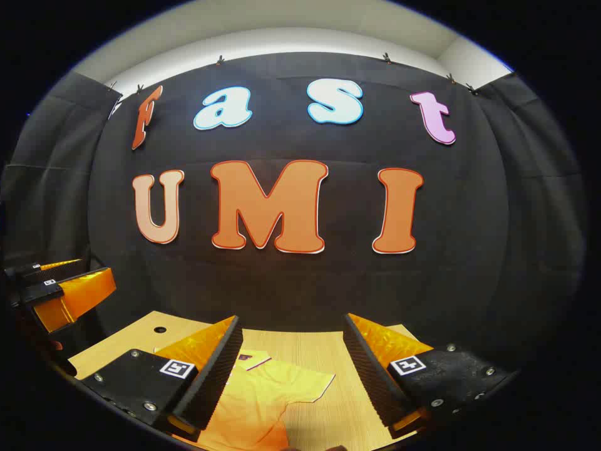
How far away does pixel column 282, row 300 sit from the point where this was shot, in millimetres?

Somewhere near 634 mm.

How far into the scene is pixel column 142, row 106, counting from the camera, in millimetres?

Looks like 543 mm.

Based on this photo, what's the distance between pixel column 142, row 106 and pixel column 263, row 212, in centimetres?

Close to 84.3 cm.

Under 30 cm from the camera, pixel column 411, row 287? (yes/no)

no

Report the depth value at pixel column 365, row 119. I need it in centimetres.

Somewhere near 54.7 cm.

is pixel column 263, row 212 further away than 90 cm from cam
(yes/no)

no

